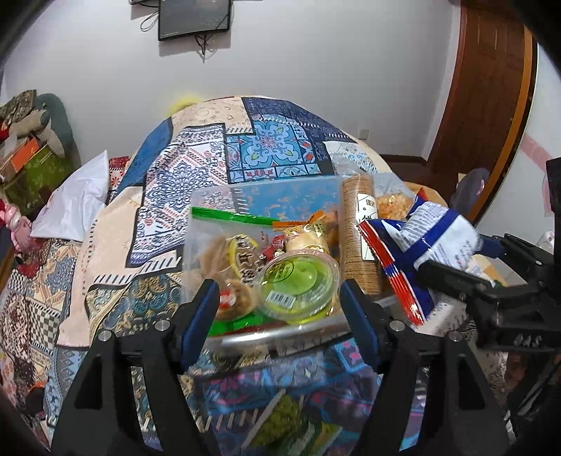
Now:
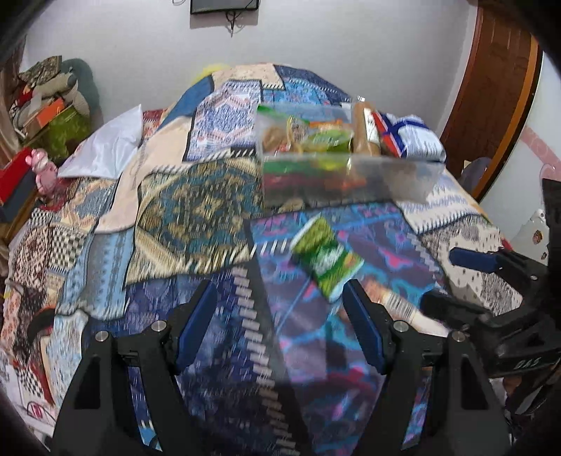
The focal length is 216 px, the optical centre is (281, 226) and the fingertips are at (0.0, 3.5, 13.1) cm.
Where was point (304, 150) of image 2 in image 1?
[258, 301]
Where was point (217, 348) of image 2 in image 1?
out of view
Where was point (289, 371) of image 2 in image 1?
out of view
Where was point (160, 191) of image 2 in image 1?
[104, 318]
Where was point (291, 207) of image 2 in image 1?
[252, 358]
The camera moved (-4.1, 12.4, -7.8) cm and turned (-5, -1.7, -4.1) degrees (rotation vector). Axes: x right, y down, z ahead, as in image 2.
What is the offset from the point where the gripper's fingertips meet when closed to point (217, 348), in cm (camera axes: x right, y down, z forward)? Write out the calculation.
Same point in image 1: out of view, so can't triangulate
Depth: about 15.4 cm
Right of the camera: about -5.3 cm
Down from the camera: about 10.1 cm
From the fingertips = (right, down, depth) - fingertips = (-5.3, 10.1, 15.4) - (0.0, 3.5, 13.1) = (-5.3, 6.6, 2.3) cm
Is that point where the fingertips would close? no
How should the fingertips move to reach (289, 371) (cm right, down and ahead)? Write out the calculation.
Same point in image 1: out of view, so can't triangulate
Depth: about 13.9 cm
Right of the camera: about 0.7 cm
Down from the camera: about 11.2 cm
From the fingertips = (right, down, depth) - fingertips = (0.7, 11.2, 13.9) - (0.0, 3.5, 13.1) = (0.7, 7.7, 0.8) cm
Is that point where the fingertips would close? no
